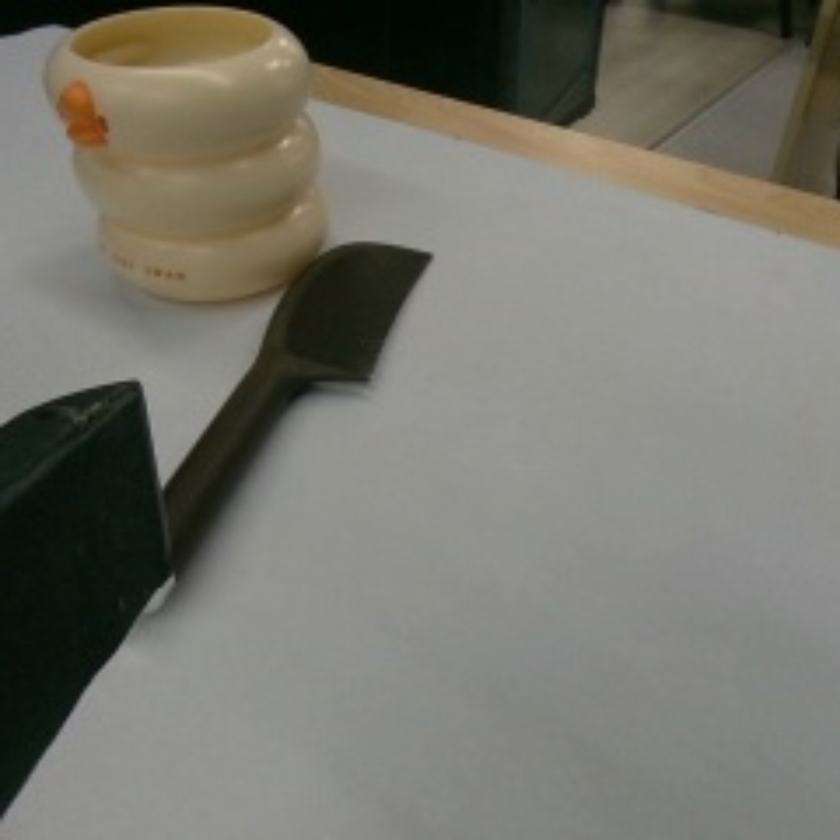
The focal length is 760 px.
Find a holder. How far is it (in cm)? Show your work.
Position in the image: (194, 159)
Endpoints: (73, 167), (317, 140)
Apparent size = sqrt((317 - 73)^2 + (167 - 140)^2) = 245 px
True size ≈ 10.0 cm
Depth = focal length * true size / apparent size = 760 * 10.0 / 245 = 31.0 cm
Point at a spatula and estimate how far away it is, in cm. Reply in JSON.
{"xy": [285, 372], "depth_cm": 29.5}
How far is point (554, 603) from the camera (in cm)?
23.4
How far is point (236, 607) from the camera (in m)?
0.23
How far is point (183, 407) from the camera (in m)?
0.29
